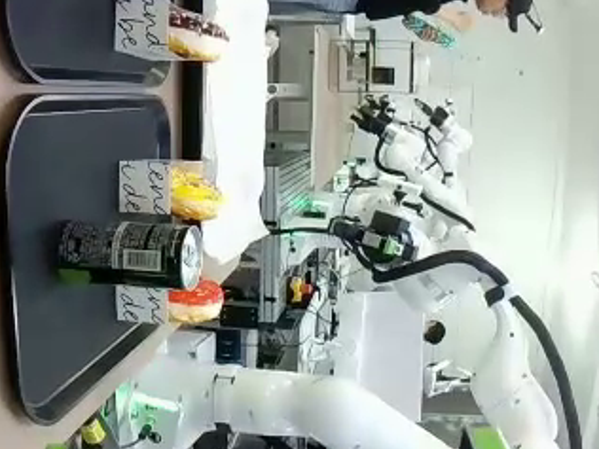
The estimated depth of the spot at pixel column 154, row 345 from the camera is 2.5 feet.
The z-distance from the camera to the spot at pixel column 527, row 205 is 15.8 feet.
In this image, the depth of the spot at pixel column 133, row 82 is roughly 2.2 feet.
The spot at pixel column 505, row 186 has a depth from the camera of 15.9 feet.
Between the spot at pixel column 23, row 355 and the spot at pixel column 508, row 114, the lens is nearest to the spot at pixel column 23, row 355.
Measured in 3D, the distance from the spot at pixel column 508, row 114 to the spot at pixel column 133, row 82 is 14.7 feet.
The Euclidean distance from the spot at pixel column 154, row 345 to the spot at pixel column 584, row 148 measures 14.2 feet.
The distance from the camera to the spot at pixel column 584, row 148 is 14.7 feet.
